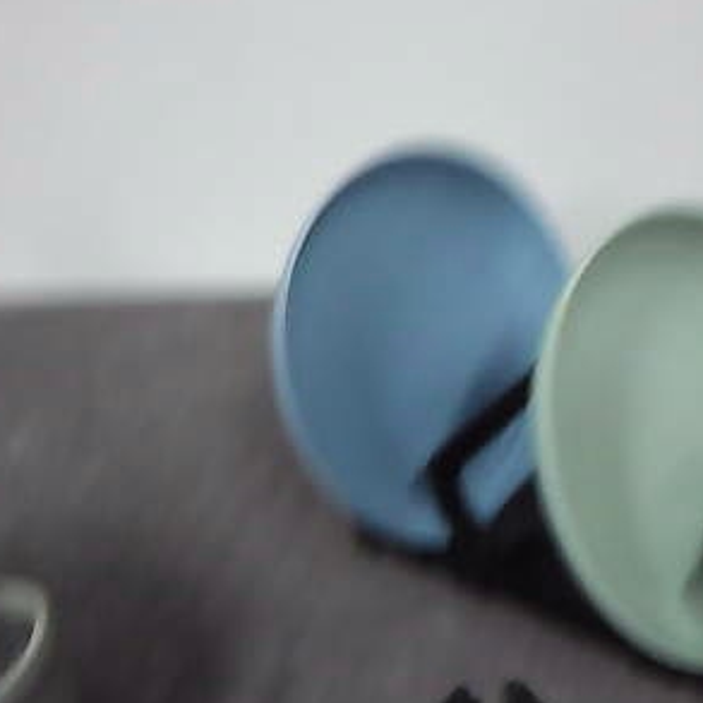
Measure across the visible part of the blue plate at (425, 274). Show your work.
Actual size ~ 18.5 cm
Edges: (324, 490), (481, 166)
Size in the image = sqrt((481 - 324)**2 + (490 - 166)**2) = 360 px
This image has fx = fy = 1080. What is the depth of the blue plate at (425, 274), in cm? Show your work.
Distance from the camera = focal length * actual size / size in the image = 1080 * 18.5 / 360 = 55.5 cm
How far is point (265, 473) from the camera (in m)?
0.667
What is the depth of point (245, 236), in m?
0.851
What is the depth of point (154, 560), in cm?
62.0
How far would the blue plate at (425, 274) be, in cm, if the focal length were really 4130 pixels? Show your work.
Distance from the camera = focal length * actual size / size in the image = 4130 * 18.5 / 360 = 212.2 cm
